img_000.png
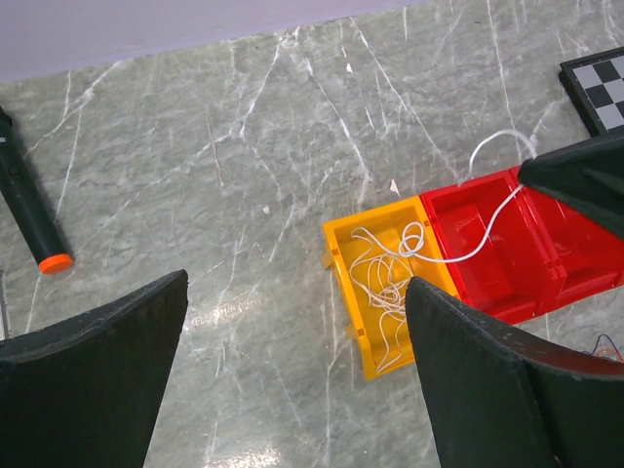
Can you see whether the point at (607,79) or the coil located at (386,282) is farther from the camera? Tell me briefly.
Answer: The point at (607,79).
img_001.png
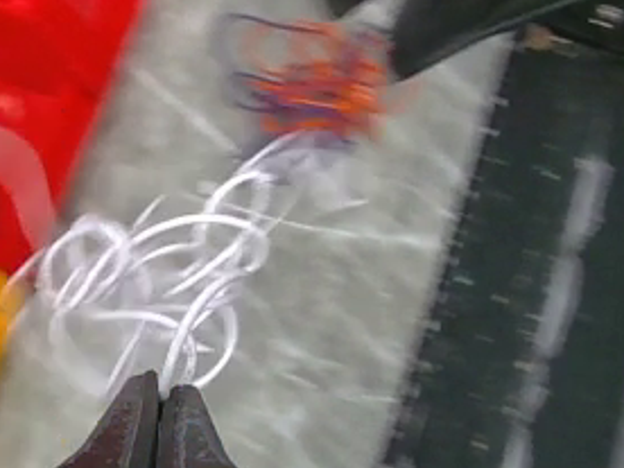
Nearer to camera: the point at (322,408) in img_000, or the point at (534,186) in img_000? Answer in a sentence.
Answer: That would be the point at (534,186) in img_000.
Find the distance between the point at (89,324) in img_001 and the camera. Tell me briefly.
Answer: Somewhere near 450 mm.
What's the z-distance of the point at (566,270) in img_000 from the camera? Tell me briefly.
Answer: Roughly 516 mm.
